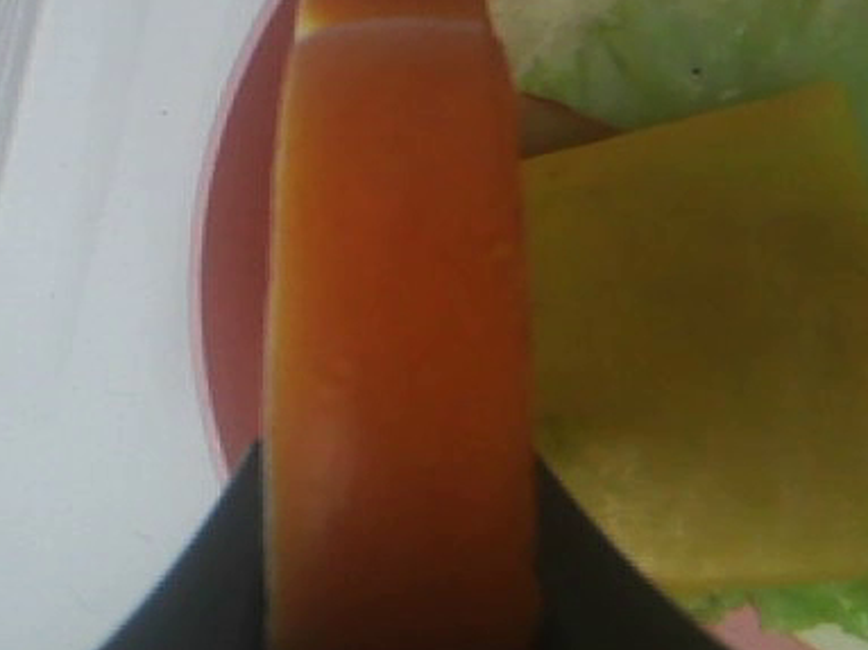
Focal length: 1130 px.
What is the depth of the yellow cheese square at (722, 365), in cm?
19.5
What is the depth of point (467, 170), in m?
0.077
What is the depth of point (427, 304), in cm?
7.5
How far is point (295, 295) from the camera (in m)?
0.076
